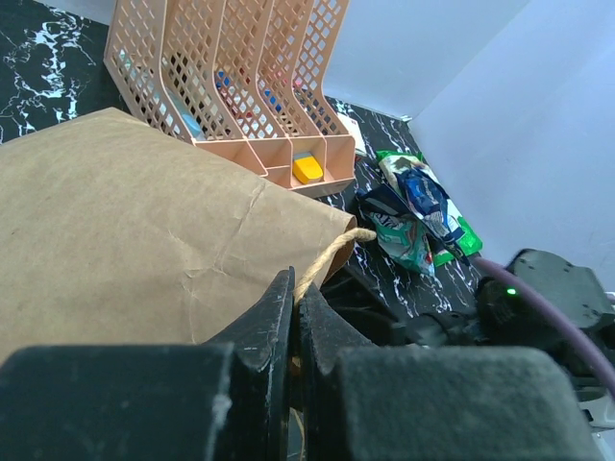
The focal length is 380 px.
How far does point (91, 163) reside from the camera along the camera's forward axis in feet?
0.740

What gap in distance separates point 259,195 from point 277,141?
0.370 metres

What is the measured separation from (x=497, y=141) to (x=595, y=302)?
786 millimetres

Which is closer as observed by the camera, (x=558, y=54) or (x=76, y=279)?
(x=76, y=279)

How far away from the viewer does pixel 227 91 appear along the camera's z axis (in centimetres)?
64.7

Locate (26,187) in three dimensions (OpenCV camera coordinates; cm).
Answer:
(-15.9, -2.6, 21.5)

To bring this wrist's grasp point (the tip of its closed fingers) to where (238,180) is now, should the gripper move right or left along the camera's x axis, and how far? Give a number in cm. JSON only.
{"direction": "left", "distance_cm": 3.3}

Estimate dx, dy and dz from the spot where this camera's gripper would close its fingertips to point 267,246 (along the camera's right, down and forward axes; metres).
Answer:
(-0.014, -0.012, 0.035)

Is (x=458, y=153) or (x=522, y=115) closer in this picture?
(x=522, y=115)

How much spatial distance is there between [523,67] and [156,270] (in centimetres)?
100.0

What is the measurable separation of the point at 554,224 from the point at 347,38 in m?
0.605

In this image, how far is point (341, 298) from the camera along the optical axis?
285 millimetres

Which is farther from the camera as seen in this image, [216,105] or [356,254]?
[356,254]

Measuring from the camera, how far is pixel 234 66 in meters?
0.625

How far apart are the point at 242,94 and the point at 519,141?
2.154 feet

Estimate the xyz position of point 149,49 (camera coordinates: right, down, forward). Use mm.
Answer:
(-197, -239, 485)

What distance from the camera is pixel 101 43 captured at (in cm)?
59.9

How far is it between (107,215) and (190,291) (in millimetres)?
67

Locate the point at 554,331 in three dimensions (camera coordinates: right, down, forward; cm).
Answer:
(15.7, 6.1, 22.9)

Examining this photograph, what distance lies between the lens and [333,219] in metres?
0.186

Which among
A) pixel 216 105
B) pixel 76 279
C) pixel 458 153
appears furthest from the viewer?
pixel 458 153

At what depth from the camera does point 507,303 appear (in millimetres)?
246

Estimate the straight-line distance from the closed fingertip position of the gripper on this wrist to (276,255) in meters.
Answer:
0.034

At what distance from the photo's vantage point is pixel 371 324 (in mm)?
239

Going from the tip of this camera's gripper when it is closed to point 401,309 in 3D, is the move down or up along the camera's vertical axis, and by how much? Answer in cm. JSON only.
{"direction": "down", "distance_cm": 10.8}

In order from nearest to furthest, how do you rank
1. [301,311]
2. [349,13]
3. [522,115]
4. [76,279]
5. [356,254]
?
[301,311] < [76,279] < [356,254] < [349,13] < [522,115]

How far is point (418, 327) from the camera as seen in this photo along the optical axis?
27.7 cm
